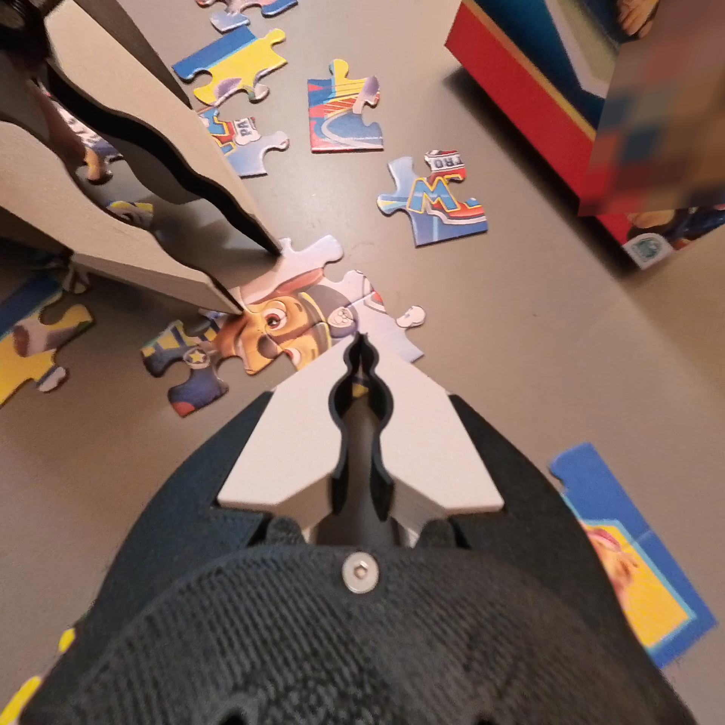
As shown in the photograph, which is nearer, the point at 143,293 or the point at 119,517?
the point at 119,517

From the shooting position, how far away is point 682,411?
15.3 centimetres

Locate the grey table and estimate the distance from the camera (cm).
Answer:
[510, 353], 15.9 cm

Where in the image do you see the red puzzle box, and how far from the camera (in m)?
(525, 86), 0.164 m

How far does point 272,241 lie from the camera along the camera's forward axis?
0.16 meters

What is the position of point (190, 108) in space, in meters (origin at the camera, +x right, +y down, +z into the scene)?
(-0.071, -0.105, 0.125)

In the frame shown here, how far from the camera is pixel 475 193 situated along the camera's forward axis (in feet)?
0.59

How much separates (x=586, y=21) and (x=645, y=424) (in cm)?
18.9

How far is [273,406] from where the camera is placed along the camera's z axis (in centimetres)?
9.0

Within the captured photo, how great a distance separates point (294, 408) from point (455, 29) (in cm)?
24.0

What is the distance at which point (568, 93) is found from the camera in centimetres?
15.2

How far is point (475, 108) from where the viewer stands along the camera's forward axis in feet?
0.64

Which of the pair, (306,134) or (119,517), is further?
(306,134)

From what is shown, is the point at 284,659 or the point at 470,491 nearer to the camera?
the point at 284,659

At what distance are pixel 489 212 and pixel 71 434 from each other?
0.25 m

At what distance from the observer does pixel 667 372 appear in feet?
0.52

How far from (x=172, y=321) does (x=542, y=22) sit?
0.24 metres

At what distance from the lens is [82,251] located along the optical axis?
0.352 feet

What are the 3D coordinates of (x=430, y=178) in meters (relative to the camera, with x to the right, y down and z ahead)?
(0.040, -0.110, 0.181)
